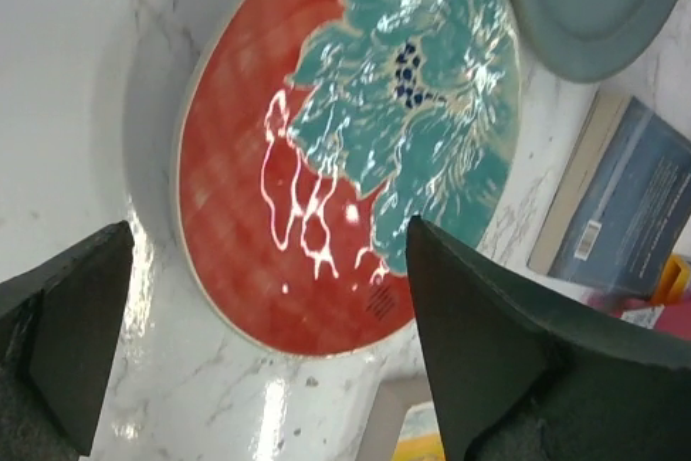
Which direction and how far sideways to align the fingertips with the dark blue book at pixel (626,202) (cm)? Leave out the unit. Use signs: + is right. +28.8
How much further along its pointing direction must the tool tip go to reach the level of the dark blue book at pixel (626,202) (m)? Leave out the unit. 0.177
